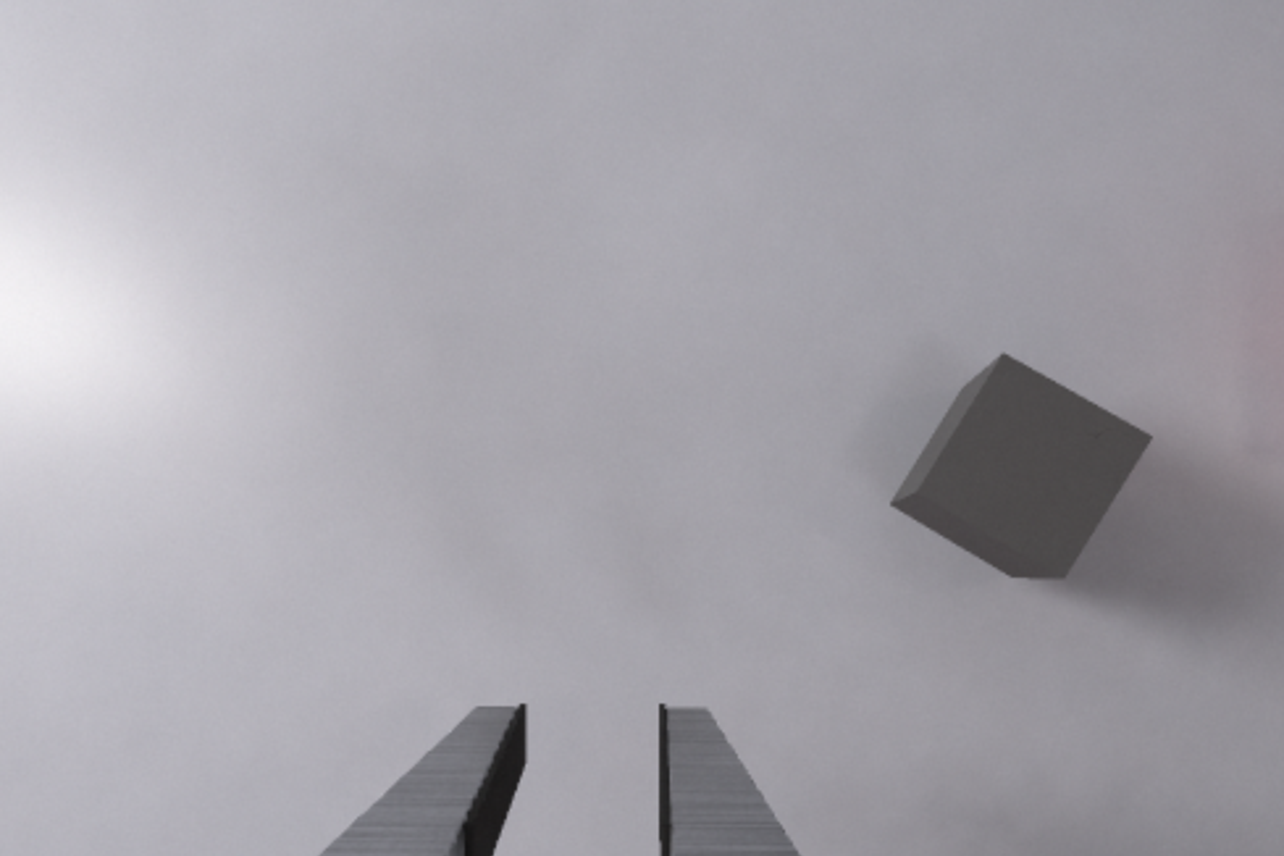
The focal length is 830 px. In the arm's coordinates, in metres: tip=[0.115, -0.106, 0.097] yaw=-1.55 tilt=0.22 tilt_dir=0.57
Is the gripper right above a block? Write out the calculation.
Block: at (1020, 471)
Going straight down, the gripper lands at: (629, 694)
Error right in the picture ≈ 0.073 m
Error up in the picture ≈ 0.044 m
Picture right, in the arm's axes = (cos(yaw), sin(yaw)) = (cos(-1.55), sin(-1.55)) = (0.021, -1.000)
Picture up, in the arm's axes = (-sin(yaw), cos(yaw)) = (1.000, 0.021)
Move = error right × picture right + error up × picture up = 0.073 × (0.021, -1.000) + 0.044 × (1.000, 0.021) = (0.046, -0.072) m
Goal = tip + move = (0.115, -0.106) + (0.046, -0.072) = (0.161, -0.178) m
Distance to move = √(0.046² + (-0.072)²) = 0.085 m
Lined up (within 0.02 m)? 0.085 ≥ 0.02, so no
